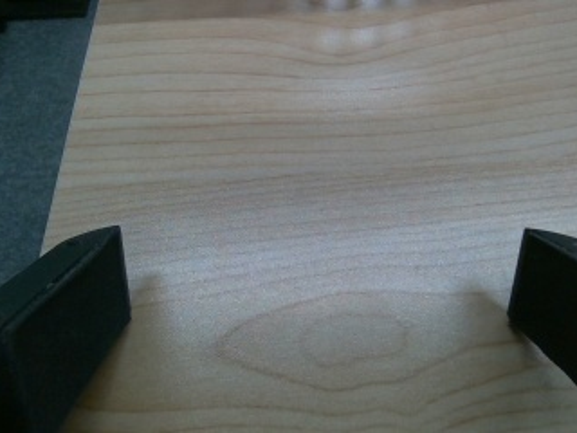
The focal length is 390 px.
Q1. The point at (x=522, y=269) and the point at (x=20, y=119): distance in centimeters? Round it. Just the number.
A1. 124

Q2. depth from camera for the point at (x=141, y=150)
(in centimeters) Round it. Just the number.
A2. 12

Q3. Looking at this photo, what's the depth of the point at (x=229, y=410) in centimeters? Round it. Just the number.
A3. 9

